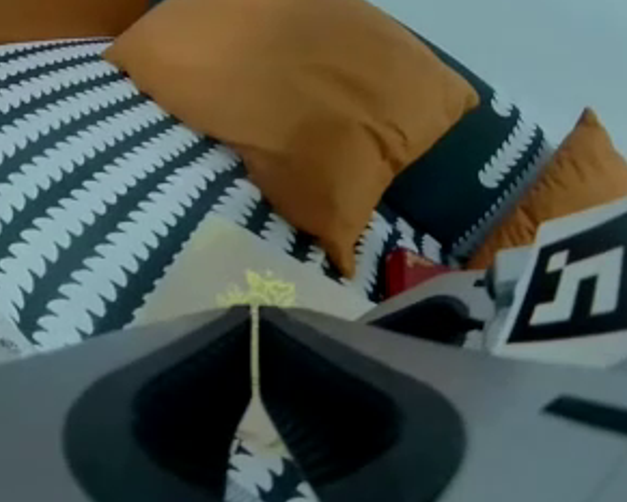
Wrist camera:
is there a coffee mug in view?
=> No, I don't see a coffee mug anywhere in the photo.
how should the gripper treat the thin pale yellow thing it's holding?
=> Keep the grip light and steady, since it looks thin and could bend or slip.
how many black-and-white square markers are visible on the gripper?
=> One is visible, over on the right side.
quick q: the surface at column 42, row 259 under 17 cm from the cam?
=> No
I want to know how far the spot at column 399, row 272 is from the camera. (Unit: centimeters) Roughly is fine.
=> 44 cm
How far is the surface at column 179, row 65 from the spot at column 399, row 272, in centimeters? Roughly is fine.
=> 41 cm
